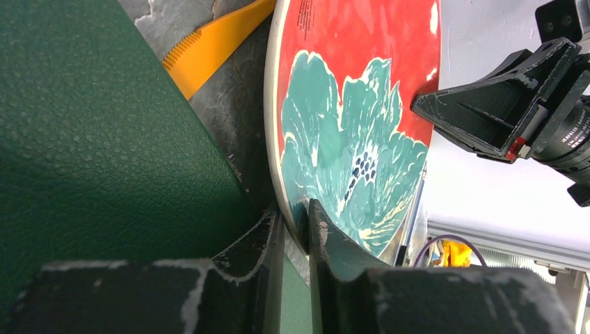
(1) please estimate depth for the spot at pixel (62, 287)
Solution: The spot at pixel (62, 287) sits about 1.3 in away.
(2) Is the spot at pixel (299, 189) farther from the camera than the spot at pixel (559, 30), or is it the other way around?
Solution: The spot at pixel (559, 30) is the more distant one.
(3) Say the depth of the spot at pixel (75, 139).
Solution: It's about 2.8 in away.
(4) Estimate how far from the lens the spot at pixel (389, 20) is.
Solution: It's about 8.0 in away.
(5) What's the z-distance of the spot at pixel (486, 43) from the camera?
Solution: Close to 15.4 in.
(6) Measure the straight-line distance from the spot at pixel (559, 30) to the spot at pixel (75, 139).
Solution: ~14.4 in
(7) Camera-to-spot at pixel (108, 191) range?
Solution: Close to 3.1 in.
